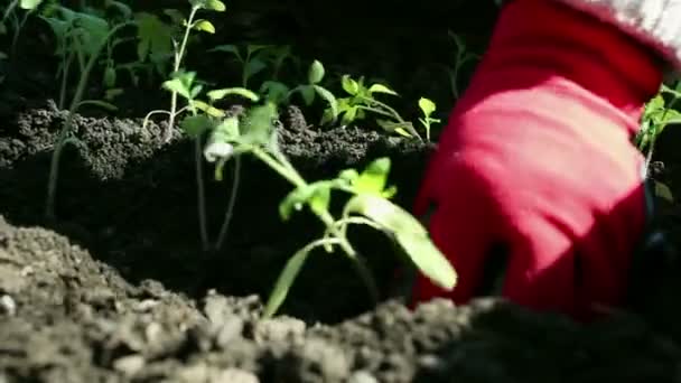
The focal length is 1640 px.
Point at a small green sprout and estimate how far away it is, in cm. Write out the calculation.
Location: (320, 197)
Opposite edges: (213, 125), (453, 287)
Apparent size = sqrt((453 - 213)^2 + (287 - 125)^2) = 290 px
Real size ≈ 12.1 cm
Distance from the camera = focal length * real size / apparent size = 1640 * 12.1 / 290 = 68.4 cm
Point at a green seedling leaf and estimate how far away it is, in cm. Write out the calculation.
Location: (407, 236)
Opposite edges: (357, 195), (456, 281)
Apparent size = sqrt((456 - 357)^2 + (281 - 195)^2) = 131 px
Real size ≈ 5.4 cm
Distance from the camera = focal length * real size / apparent size = 1640 * 5.4 / 131 = 67.6 cm
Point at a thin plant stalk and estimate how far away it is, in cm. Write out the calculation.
Location: (70, 124)
Opposite edges: (45, 214), (121, 24)
Apparent size = sqrt((121 - 45)^2 + (214 - 24)^2) = 205 px
Real size ≈ 10.6 cm
Distance from the camera = focal length * real size / apparent size = 1640 * 10.6 / 205 = 84.8 cm
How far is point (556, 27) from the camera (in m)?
0.712
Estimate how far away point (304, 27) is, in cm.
113.0
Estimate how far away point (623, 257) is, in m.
0.689
